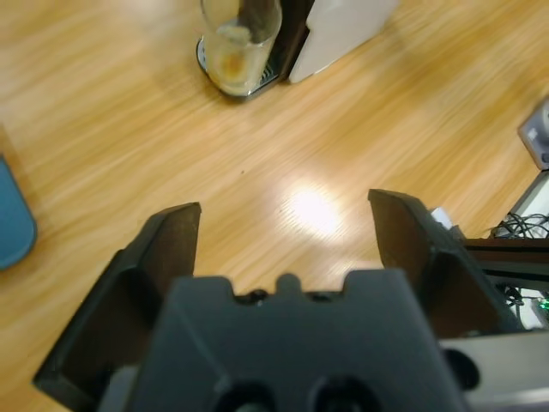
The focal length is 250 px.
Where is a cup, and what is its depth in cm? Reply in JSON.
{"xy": [243, 27], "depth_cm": 29.1}
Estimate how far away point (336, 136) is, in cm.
36.2
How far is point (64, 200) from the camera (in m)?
0.269
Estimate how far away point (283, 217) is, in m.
0.334
